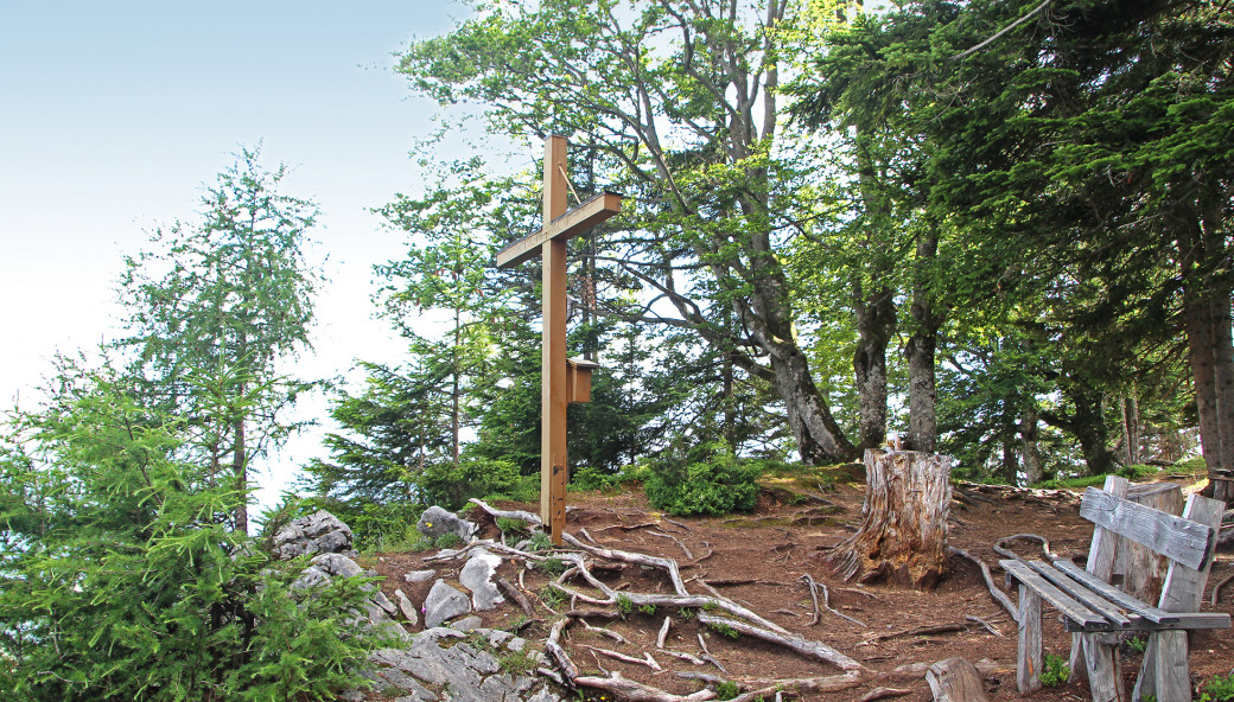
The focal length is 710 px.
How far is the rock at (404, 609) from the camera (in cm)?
589.3
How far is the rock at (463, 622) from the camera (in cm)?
562.1
